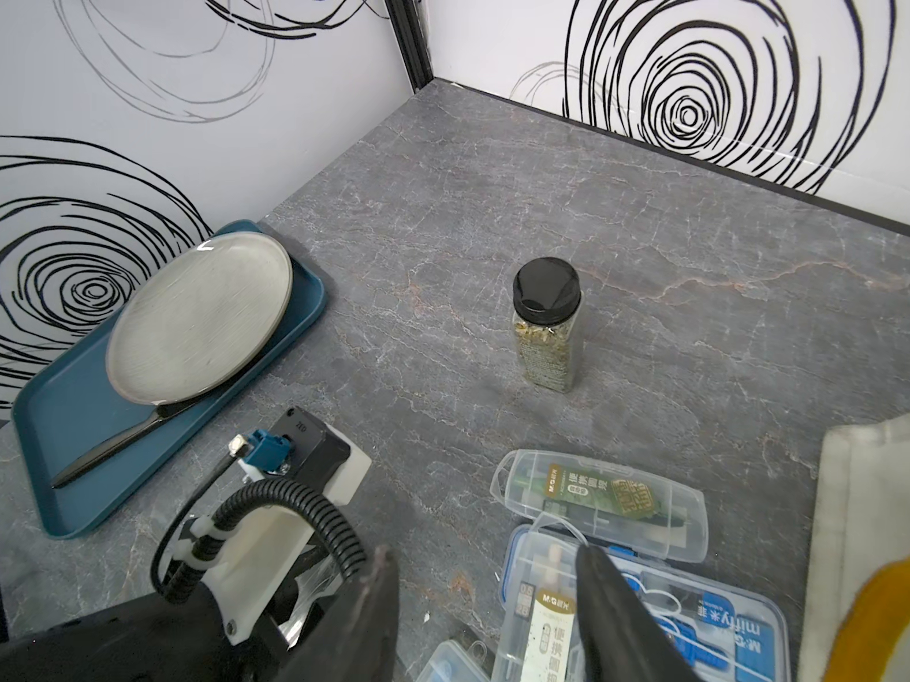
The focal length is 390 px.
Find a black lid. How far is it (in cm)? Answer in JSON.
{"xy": [546, 282], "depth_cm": 24.0}
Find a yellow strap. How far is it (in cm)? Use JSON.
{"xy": [858, 662], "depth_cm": 17.1}
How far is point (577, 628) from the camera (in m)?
0.213
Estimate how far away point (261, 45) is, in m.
0.483
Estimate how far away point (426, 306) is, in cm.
38.7
